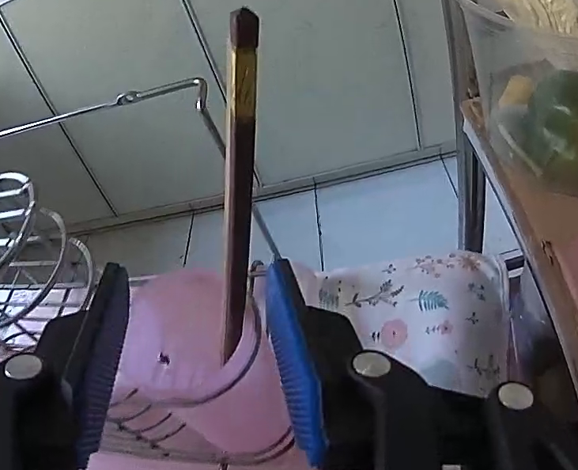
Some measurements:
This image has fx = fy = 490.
Q: distance between point x=445, y=358 and point x=350, y=183 (meters)? Reply in plain English. Answer: About 0.895 metres apart.
How far away from the viewer does point x=157, y=82 sit (meters)? Reply in plain English. Answer: 0.954 metres or so.
Okay, point x=350, y=183 versus point x=372, y=16: which one's closer to the camera? Reply in plain English. Answer: Pretty sure it's point x=372, y=16.
Estimate the camera's range to point x=463, y=187. Answer in meters. Reply in plain English. Answer: Approximately 0.583 metres.
how much farther is point x=372, y=47 compared to point x=445, y=358
Answer in meters. Reply in plain English. Answer: Something like 0.598 metres.
Along the viewing direction, how far away is point x=187, y=288 (meters)? Reply in plain English. Answer: Roughly 0.211 metres.
